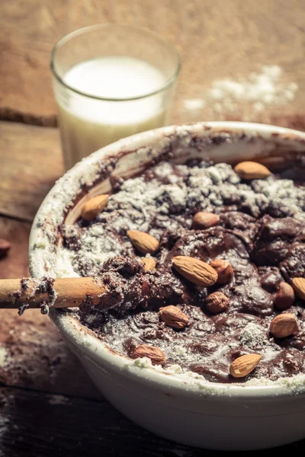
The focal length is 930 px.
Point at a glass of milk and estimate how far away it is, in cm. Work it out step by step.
Pixel: (111, 86)
Opposite edges: (61, 138), (158, 36)
Size in the image = sqrt((158 - 61)^2 + (138 - 36)^2) = 141 px
Physical size ≈ 8.4 cm
Distance from the camera = focal length * physical size / size in the image = 930 * 8.4 / 141 = 55.4 cm
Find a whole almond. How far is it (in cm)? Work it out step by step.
Pixel: (195, 270)
Opposite edges: (172, 259), (216, 280)
Size in the image = sqrt((216 - 172)^2 + (280 - 259)^2) = 49 px
Physical size ≈ 2.2 cm
Distance from the camera = focal length * physical size / size in the image = 930 * 2.2 / 49 = 41.8 cm
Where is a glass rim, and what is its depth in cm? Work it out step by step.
Pixel: (121, 26)
Opposite edges: (51, 55), (179, 68)
Size in the image = sqrt((179 - 51)^2 + (68 - 55)^2) = 129 px
Physical size ≈ 7.5 cm
Distance from the camera = focal length * physical size / size in the image = 930 * 7.5 / 129 = 54.1 cm
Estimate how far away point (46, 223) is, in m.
0.437
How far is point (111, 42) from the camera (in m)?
0.569
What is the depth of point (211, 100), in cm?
60.3
